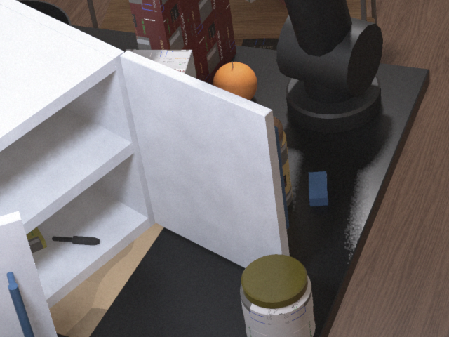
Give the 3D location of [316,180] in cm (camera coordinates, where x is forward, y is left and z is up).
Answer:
(172.9, -12.7, -1.6)

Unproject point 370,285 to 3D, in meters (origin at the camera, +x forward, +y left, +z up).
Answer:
(2.474, -0.291, -0.232)

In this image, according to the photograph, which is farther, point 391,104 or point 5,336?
point 391,104

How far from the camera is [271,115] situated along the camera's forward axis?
4.661ft

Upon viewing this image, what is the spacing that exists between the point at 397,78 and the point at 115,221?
50.3 cm

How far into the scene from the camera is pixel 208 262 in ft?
5.420

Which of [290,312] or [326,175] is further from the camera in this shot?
[326,175]

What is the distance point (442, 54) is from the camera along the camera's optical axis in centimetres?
301.7

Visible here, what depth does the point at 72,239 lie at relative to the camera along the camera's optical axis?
1.676m

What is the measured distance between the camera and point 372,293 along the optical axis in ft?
8.060

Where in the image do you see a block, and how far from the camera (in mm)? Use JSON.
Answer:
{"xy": [318, 189], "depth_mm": 1714}

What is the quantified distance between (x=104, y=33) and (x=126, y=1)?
72.1 centimetres

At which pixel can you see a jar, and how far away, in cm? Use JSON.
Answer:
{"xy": [277, 298], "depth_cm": 145.7}

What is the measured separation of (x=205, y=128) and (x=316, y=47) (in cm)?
30.8

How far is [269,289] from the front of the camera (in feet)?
4.820

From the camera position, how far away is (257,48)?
200.5 centimetres

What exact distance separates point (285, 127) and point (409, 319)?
703 millimetres

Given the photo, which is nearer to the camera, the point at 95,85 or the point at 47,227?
the point at 95,85

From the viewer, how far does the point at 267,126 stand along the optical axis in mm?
1423
